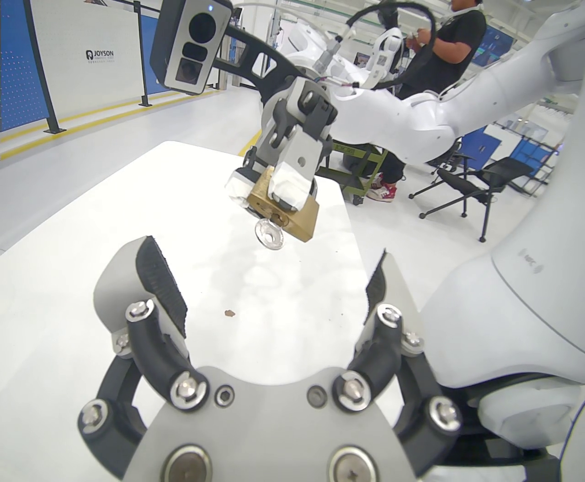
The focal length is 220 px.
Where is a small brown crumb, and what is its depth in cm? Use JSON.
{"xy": [231, 314], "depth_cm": 30.6}
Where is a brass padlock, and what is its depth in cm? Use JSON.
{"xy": [293, 215], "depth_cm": 12.6}
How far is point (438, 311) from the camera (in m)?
0.366
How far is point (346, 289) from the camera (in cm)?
39.2
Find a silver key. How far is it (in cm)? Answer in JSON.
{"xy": [269, 234], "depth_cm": 11.9}
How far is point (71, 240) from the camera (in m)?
0.334
